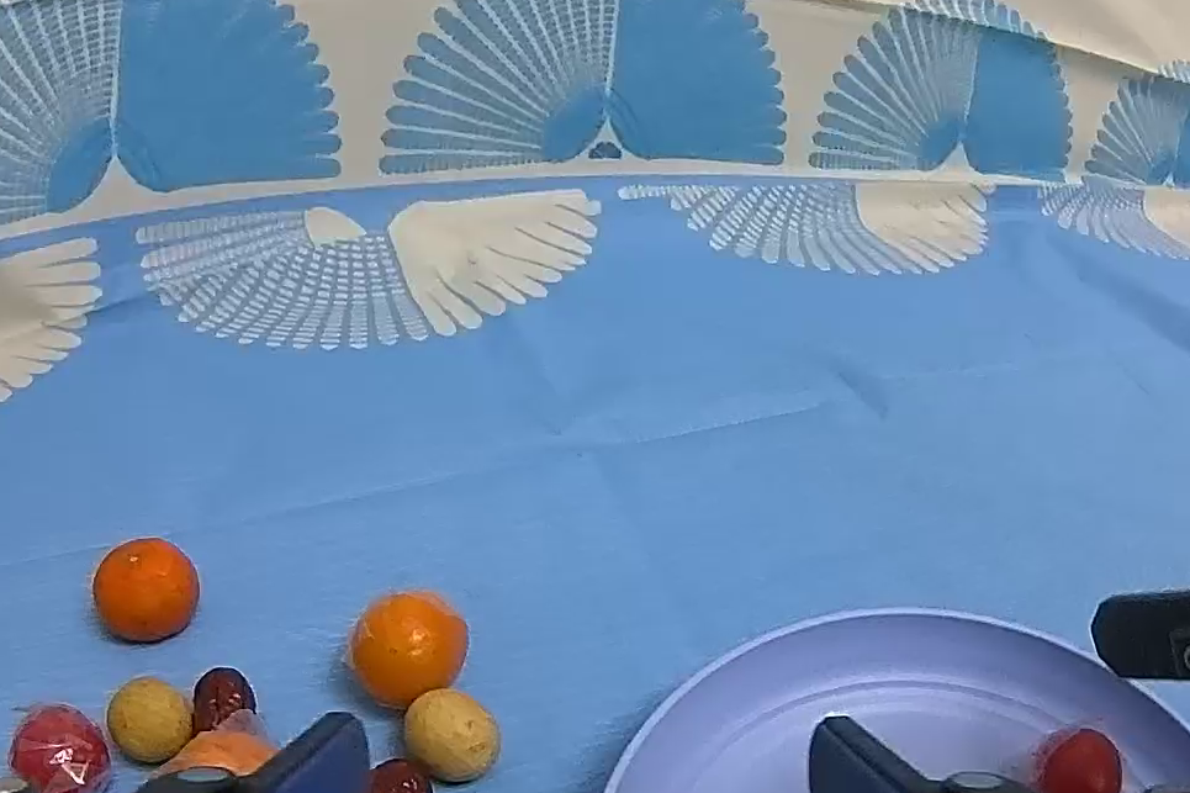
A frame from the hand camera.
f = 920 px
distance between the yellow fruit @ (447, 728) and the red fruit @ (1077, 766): 18 centimeters
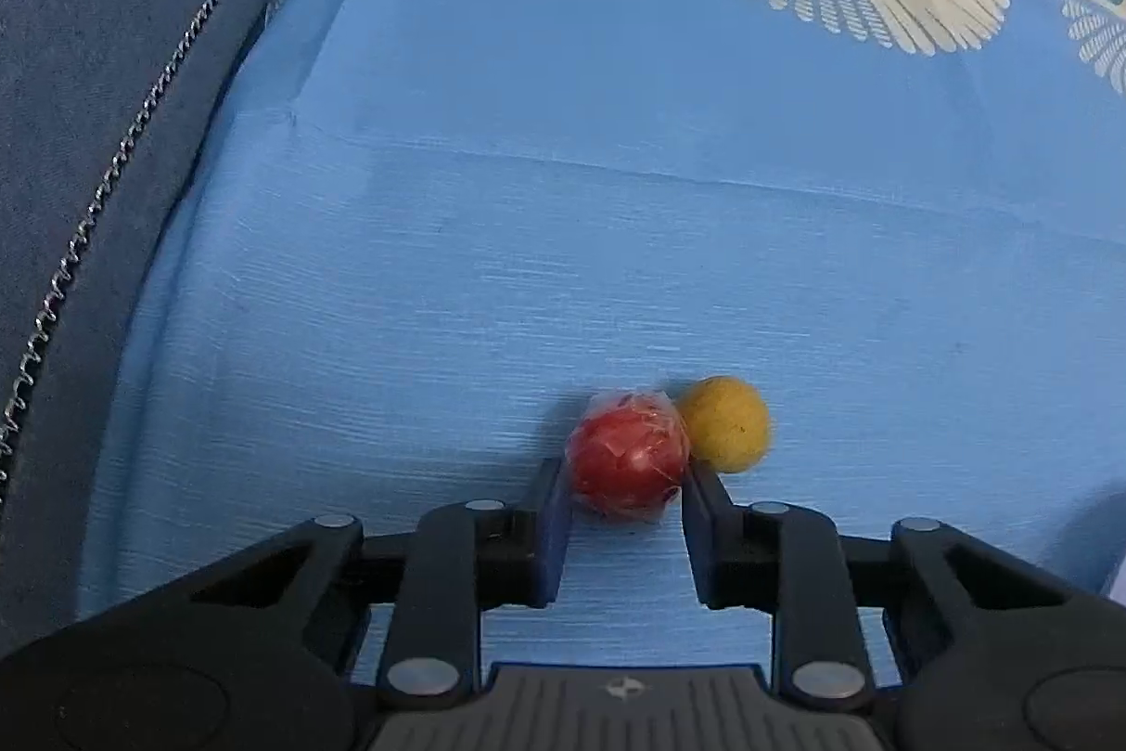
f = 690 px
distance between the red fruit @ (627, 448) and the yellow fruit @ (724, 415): 4 centimeters
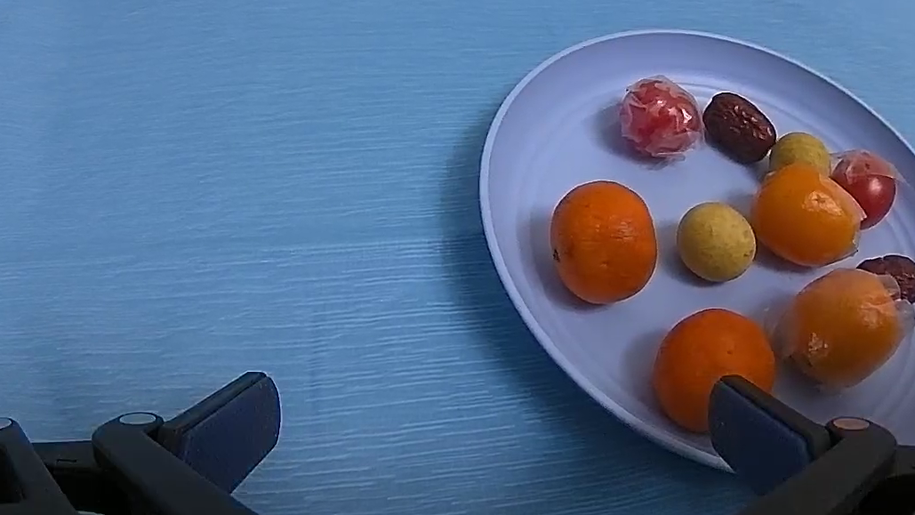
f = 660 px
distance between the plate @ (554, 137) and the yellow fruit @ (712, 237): 8 centimeters
